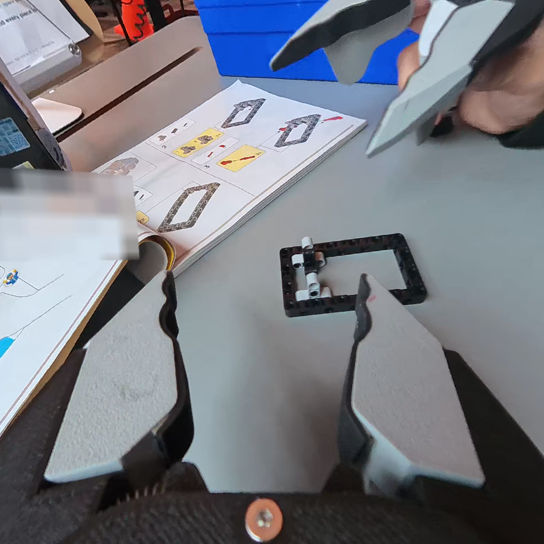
What's the z-distance of the blue bin at pixel (278, 4) from the camera?
A) 74 cm
B) 38 cm
B
What's the z-distance of the grey desk at pixel (500, 251) from the camera?
A) 21 cm
B) 34 cm
A
What's the z-distance of the surface at (389, 278) from the camera?
A) 21 cm
B) 11 cm
A
What's the z-distance of the surface at (474, 151) from the camera?
A) 29 cm
B) 20 cm
A
What's the z-distance of the surface at (436, 5) from the camera?
A) 32 cm
B) 22 cm
C) 15 cm
B
What's the z-distance of the surface at (259, 486) from the camera?
A) 68 cm
B) 14 cm
C) 31 cm
B
is the surface at (154, 466) more distant from the lens than the surface at (69, 311)
A) No
B) Yes
A
